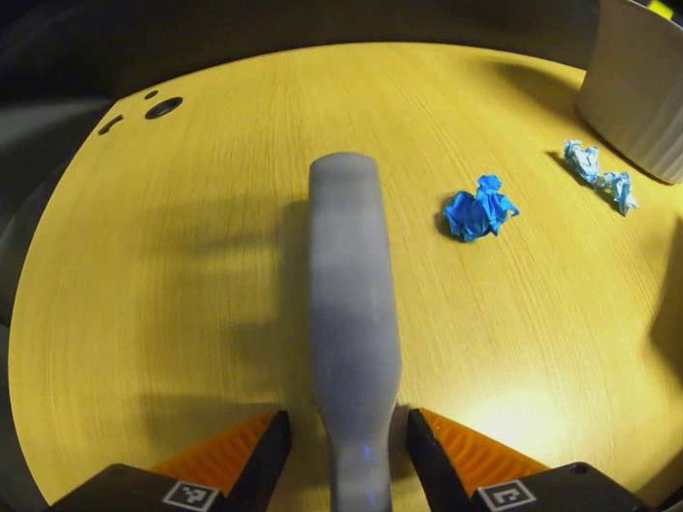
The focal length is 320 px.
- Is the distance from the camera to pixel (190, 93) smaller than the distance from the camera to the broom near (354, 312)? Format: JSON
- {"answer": false}
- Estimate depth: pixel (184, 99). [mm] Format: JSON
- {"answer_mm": 319}
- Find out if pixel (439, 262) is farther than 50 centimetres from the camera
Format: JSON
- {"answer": false}
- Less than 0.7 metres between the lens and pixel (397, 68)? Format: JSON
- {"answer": true}
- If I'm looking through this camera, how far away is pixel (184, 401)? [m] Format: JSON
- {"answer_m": 0.144}
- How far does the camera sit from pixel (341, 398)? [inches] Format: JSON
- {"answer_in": 3.9}
